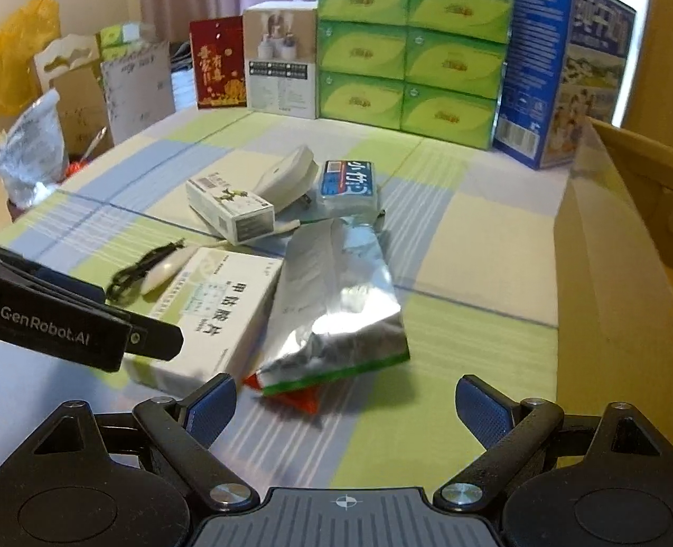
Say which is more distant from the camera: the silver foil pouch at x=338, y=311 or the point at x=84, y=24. The point at x=84, y=24
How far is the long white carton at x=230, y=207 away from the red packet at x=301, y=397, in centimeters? 17.5 cm
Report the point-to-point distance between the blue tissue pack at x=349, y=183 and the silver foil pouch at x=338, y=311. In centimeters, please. 18.0 cm
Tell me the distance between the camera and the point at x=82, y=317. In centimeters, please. 11.9 cm
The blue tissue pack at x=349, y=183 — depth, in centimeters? 36.4 cm
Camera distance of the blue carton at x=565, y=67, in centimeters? 38.5 cm
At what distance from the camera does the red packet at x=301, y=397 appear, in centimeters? 21.2 cm
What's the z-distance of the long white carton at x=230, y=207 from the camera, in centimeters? 31.7 cm
